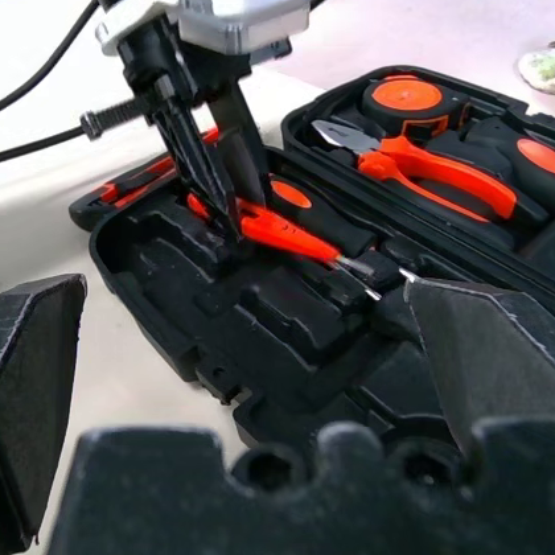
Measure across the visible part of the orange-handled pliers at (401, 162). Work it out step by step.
Actual size ≈ 14.7 cm
Edge pixels: (311, 124), (544, 222)
Size in pixels = sqrt((544 - 311)^2 + (222 - 124)^2) = 253 px
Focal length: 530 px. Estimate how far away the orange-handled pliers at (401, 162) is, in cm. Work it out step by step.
Distance = focal length * actual size / size in pixels = 530 * 14.7 / 253 = 30.8 cm
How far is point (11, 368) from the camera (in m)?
0.07
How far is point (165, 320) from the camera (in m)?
0.25
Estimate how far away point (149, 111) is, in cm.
25.3
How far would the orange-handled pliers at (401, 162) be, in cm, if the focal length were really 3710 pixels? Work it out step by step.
Distance = focal length * actual size / size in pixels = 3710 * 14.7 / 253 = 215.6 cm
